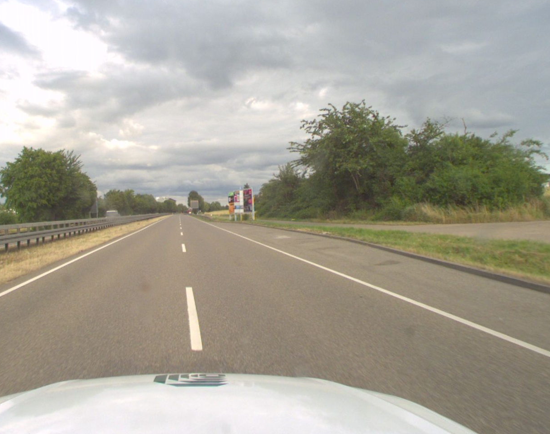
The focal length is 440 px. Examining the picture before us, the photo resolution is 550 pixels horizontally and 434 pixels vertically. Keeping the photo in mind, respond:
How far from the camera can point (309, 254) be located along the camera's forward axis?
1505cm

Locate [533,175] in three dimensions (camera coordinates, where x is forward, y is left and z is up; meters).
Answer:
(30.26, -15.03, 2.54)

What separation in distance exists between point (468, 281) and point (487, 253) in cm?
390

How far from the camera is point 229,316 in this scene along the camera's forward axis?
6195 millimetres

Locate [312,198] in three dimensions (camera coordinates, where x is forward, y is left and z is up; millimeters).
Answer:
(53452, -3786, 2126)

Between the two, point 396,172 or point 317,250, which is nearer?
point 317,250

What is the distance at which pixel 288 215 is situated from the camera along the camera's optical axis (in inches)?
2185

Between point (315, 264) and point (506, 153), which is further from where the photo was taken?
point (506, 153)

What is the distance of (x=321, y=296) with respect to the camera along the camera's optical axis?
7.83 metres

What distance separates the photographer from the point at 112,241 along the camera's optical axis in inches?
882

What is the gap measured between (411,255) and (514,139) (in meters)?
22.0

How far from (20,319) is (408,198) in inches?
1092

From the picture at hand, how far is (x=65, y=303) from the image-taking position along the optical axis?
22.2 feet

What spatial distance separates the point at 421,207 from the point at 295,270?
1853 cm

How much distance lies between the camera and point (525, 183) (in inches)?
1018

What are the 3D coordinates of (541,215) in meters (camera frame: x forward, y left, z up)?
(24.46, -12.44, 0.11)

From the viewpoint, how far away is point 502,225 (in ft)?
70.1

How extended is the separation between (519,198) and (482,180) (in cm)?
284

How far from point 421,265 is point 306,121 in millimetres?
28276

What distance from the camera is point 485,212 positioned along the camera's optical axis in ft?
81.1

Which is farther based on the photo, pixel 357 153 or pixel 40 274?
pixel 357 153

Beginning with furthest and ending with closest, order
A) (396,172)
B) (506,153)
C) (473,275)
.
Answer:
(396,172)
(506,153)
(473,275)

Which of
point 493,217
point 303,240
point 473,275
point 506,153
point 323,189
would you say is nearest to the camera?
point 473,275
